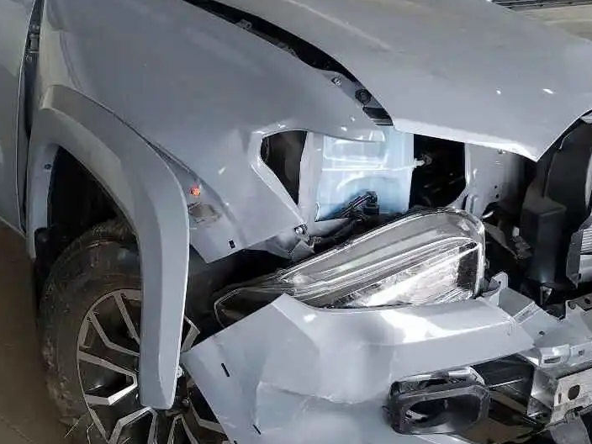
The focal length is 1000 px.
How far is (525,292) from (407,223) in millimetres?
405

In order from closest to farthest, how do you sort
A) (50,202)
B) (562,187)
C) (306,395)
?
1. (306,395)
2. (562,187)
3. (50,202)

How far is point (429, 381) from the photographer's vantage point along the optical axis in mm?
1833

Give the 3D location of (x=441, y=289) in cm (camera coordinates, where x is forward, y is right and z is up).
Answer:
(187, 27, -13)

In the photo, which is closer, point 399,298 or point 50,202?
point 399,298

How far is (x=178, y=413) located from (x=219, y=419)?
35 centimetres

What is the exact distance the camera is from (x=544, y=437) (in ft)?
6.57

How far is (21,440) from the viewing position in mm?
2760

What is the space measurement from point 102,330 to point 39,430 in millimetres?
660

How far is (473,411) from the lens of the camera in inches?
72.5

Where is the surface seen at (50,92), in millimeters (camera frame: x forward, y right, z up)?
(2327, -573, 303)

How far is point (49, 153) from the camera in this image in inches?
93.5

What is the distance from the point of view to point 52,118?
7.47 ft

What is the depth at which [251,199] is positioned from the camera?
6.06ft

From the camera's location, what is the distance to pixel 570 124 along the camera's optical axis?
1860 millimetres

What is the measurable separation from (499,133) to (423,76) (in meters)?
0.18

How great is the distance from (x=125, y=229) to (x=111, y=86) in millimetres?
314

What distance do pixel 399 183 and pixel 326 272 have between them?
28cm

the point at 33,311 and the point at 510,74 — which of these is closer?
the point at 510,74

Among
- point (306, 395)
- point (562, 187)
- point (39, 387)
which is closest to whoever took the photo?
point (306, 395)

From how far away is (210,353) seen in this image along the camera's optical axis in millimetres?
1845

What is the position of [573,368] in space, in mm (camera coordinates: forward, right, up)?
(1939, 539, -285)
